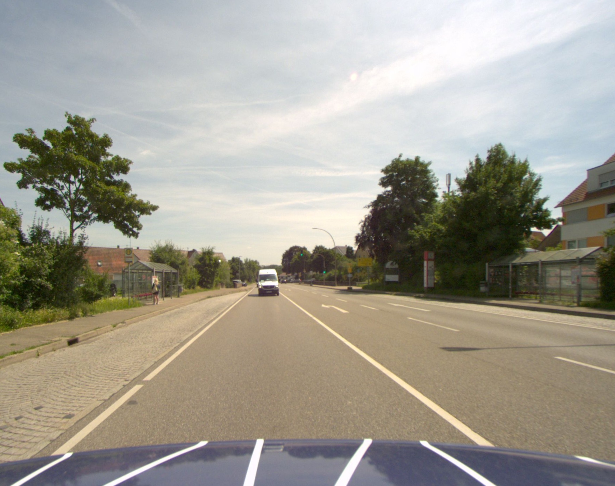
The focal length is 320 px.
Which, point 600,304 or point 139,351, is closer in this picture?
point 139,351

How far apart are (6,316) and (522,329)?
51.4 feet

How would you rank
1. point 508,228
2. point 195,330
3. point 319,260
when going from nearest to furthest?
point 195,330, point 508,228, point 319,260

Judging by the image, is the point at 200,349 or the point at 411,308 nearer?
the point at 200,349

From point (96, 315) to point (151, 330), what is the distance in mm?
4544

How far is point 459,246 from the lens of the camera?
25032 mm

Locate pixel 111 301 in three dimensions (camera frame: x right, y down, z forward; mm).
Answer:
(-10079, 2962, 14814)

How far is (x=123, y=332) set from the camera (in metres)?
9.86

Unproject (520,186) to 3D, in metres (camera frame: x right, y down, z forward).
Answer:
(14.52, -3.72, 25.43)

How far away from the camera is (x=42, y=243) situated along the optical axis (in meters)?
10.4

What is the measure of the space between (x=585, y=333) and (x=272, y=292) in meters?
22.9

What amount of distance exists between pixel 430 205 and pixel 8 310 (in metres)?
36.1

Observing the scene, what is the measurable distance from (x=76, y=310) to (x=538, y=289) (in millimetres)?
24970

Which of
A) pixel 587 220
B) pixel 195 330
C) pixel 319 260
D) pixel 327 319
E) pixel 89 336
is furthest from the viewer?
pixel 319 260

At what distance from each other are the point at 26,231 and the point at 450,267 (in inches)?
1064

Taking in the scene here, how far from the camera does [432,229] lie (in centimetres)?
2747

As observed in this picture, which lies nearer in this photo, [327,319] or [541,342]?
[541,342]

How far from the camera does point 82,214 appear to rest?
476 inches

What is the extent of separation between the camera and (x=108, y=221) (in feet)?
42.5

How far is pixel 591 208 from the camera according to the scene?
3387cm

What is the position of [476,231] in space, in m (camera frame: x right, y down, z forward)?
(10.69, -0.57, 22.87)

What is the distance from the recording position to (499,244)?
22.3 metres

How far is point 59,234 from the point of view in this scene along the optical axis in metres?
10.8
